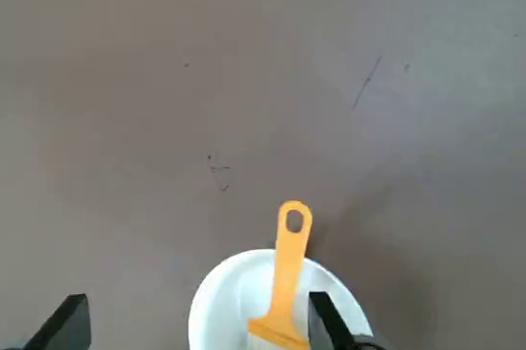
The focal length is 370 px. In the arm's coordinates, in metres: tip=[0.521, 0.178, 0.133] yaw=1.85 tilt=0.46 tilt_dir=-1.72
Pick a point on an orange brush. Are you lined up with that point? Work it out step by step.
Orange brush: pixel (284, 285)
Spot straight below the gripper: (266, 259)
Gap right in the image: about 0.008 m
Gap up in the image: about -0.018 m
Image right, in the arm's axes = (cos(yaw), sin(yaw)) = (cos(1.85), sin(1.85)) = (-0.276, 0.961)
Image up, in the arm's axes = (-sin(yaw), cos(yaw)) = (-0.961, -0.276)
Move = gap right * image right + gap up * image up = 0.008 * (-0.276, 0.961) + (-0.018) * (-0.961, -0.276) = (0.015, 0.013) m
Target = tip + move = (0.521, 0.178) + (0.015, 0.013) = (0.536, 0.191) m
Length of the move = sqrt(0.015^2 + 0.013^2) = 0.01985 m
Lined up (within 0.02 m)? 0.01985 < 0.02, so yes
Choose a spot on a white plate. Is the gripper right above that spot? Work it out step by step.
White plate: pixel (231, 317)
Spot straight below the gripper: (266, 259)
Gap right in the image: about -0.036 m
Gap up in the image: about -0.049 m
Image right, in the arm's axes = (cos(yaw), sin(yaw)) = (cos(1.85), sin(1.85)) = (-0.276, 0.961)
Image up, in the arm's axes = (-sin(yaw), cos(yaw)) = (-0.961, -0.276)
Move = gap right * image right + gap up * image up = -0.036 * (-0.276, 0.961) + (-0.049) * (-0.961, -0.276) = (0.057, -0.021) m
Target = tip + move = (0.521, 0.178) + (0.057, -0.021) = (0.578, 0.157) m
Length of the move = sqrt(0.057^2 + (-0.021)^2) = 0.061 m
Lined up (within 0.02 m)? 0.061 >= 0.02, so no
